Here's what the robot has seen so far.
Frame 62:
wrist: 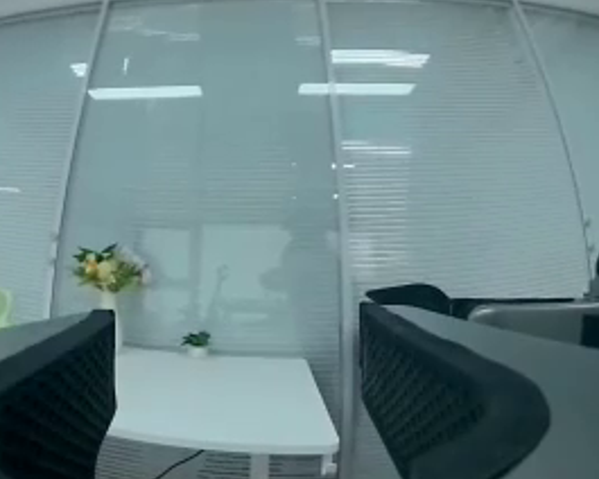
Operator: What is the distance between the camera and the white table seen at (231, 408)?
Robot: 73.7 cm
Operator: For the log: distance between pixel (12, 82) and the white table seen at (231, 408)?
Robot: 167.2 cm
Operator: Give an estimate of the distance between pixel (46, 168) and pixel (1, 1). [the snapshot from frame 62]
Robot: 117.9 cm
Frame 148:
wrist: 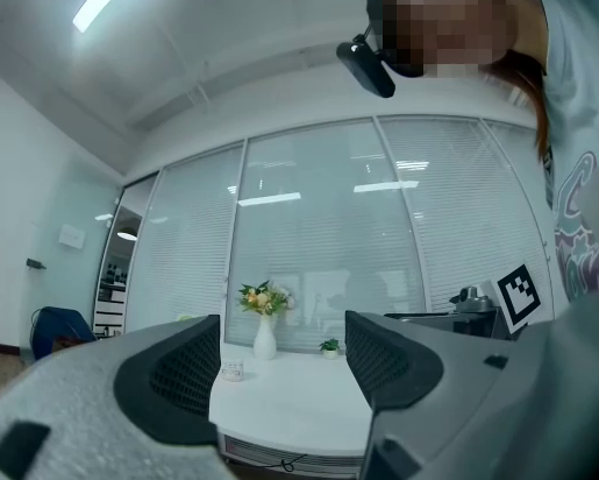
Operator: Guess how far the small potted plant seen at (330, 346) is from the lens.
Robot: 72.0 cm
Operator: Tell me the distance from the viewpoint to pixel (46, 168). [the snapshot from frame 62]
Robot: 115.1 cm
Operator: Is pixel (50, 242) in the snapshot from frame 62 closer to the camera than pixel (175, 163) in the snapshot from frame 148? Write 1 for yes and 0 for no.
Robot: 1
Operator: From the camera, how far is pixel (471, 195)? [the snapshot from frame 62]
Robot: 129.7 cm
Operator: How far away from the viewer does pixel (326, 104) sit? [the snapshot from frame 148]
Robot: 129.8 cm
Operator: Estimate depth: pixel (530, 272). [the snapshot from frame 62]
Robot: 129.2 cm
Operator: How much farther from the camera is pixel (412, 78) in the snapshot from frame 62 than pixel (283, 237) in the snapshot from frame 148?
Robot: 31.7 cm
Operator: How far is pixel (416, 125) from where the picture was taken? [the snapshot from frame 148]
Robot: 108.9 cm
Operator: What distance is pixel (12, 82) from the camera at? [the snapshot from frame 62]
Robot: 115.2 cm
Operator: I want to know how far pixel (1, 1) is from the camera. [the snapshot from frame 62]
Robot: 113.4 cm
